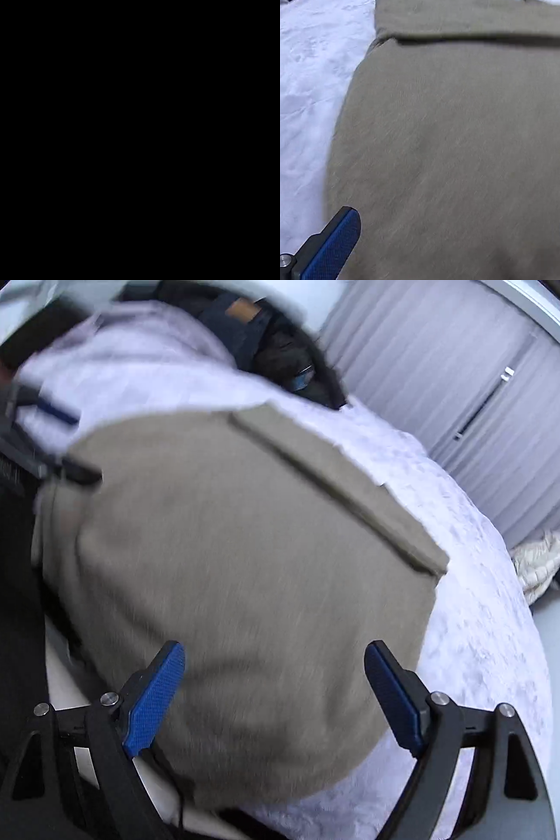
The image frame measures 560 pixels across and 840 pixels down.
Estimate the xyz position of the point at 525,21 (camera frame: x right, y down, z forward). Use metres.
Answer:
(0.146, -0.173, 0.299)

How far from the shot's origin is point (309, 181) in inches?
6.51

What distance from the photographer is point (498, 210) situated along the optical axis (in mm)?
140

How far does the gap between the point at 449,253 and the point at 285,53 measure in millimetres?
337

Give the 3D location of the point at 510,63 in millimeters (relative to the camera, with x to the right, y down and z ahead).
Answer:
(94, -82, 237)

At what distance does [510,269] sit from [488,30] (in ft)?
0.850

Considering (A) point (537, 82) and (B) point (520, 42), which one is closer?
(A) point (537, 82)

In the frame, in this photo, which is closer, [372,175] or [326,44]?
[372,175]

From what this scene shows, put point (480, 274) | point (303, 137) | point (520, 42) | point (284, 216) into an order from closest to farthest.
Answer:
point (480, 274), point (284, 216), point (303, 137), point (520, 42)

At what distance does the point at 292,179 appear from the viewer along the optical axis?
0.168 meters

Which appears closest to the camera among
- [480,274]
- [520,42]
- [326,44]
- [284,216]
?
[480,274]

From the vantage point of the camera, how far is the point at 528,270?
116 mm

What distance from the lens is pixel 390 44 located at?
0.264m

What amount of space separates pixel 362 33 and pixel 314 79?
120mm

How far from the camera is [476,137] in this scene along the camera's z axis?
0.175 metres

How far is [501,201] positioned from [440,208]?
39 millimetres

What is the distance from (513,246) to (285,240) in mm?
151

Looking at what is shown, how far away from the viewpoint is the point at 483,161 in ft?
0.532

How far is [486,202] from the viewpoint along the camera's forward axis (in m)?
0.145

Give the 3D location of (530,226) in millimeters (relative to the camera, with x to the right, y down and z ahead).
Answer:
(66, 54, 132)

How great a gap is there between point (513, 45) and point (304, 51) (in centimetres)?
27.5

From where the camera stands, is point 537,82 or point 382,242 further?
point 537,82

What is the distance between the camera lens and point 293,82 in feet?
0.802
